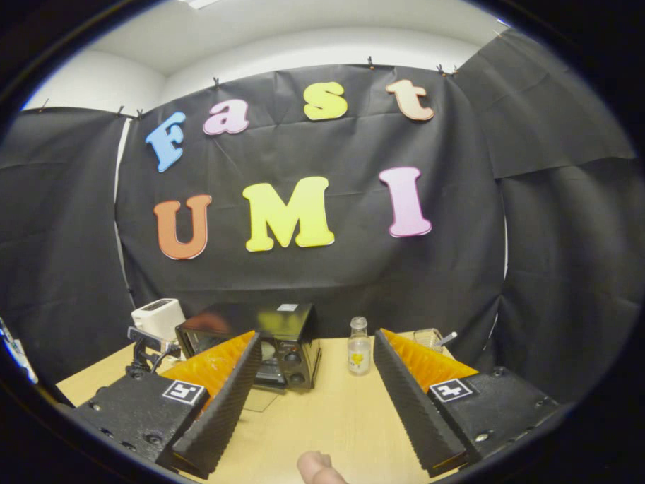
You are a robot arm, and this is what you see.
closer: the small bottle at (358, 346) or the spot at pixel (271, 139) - the small bottle at (358, 346)
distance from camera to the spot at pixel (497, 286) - 0.812 m
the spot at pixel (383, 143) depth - 0.865 m
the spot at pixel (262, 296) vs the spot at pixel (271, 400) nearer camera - the spot at pixel (271, 400)
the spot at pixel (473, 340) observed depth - 0.824 m
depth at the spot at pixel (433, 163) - 0.837 m
